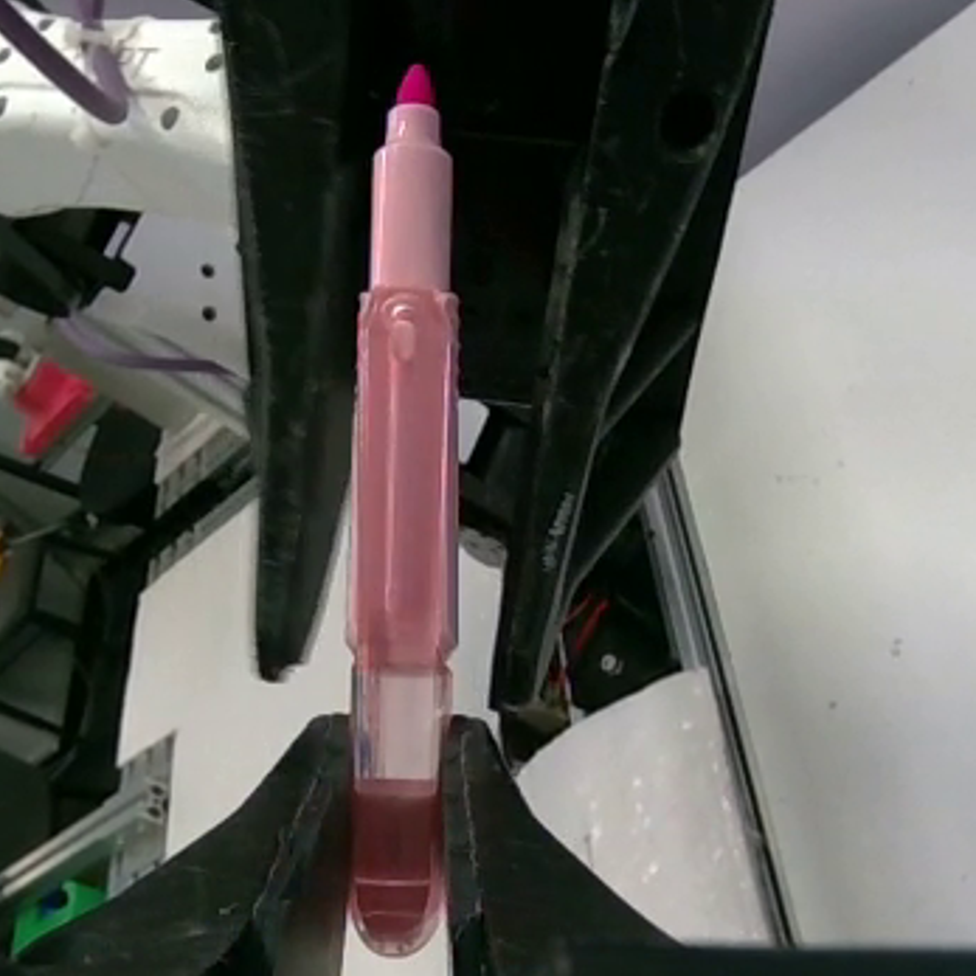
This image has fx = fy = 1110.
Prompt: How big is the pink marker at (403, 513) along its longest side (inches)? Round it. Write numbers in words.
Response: five inches

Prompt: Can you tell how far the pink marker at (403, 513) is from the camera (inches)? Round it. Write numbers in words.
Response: five inches

